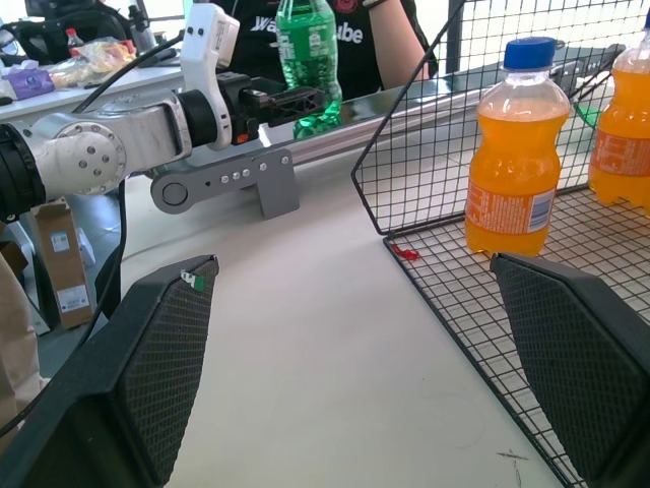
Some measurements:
Is the surface at (x=82, y=155) in front of the surface at (x=301, y=29), as seen from the camera? Return a boolean.
True
What is the depth separation between the surface at (x=466, y=472) and the surface at (x=44, y=189), the farther of the two (inches)? A rough figure will do.
4 in.
Which is the closer of the two, the surface at (x=537, y=453) or the surface at (x=141, y=104)?
The surface at (x=537, y=453).
Is the surface at (x=630, y=110) more than 27 in from where the picture was taken? Return a boolean.
False
Not the pixel distance, the real one: how far is the surface at (x=630, y=110) from the surface at (x=141, y=104) (inches)? A rough figure will do.
16 in.
What's the straight distance from the surface at (x=301, y=29) over to the surface at (x=537, y=453) (inches)? A rough figure will do.
16 in.
